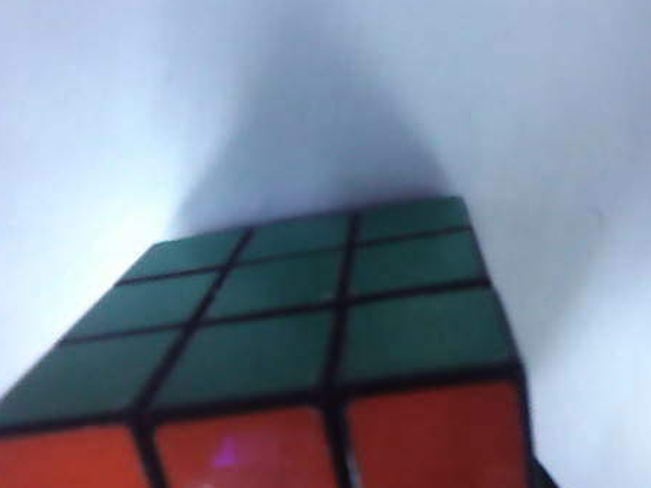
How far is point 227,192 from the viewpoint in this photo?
0.421 feet

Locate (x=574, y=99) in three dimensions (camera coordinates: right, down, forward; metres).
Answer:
(0.044, -0.026, 0.113)

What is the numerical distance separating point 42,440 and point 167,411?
0.52 inches

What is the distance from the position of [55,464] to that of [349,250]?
0.165ft

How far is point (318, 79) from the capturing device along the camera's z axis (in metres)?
0.116

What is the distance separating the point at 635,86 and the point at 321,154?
0.189 feet

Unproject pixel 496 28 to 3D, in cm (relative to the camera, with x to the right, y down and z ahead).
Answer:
(2.9, -3.7, 10.9)

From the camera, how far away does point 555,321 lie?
13.6 cm

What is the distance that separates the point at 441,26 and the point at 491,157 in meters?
0.026

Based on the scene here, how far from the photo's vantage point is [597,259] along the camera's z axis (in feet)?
0.421

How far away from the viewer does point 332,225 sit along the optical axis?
121mm

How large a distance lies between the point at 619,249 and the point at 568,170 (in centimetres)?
2.1

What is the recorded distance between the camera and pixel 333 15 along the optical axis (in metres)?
0.110

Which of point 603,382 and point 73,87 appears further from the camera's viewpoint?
point 603,382

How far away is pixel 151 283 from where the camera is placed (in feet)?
0.342

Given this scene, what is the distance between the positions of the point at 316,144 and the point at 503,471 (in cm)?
7.1

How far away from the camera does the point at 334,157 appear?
123 mm

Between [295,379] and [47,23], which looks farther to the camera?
[47,23]

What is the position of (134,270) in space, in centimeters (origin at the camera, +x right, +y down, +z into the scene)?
(-3.1, 0.4, 11.3)

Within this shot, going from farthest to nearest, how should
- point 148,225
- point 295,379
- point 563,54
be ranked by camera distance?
point 148,225 → point 563,54 → point 295,379

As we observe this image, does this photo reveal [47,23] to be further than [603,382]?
No

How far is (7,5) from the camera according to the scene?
0.115m

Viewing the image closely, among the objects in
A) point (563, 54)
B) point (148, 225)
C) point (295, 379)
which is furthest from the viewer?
point (148, 225)
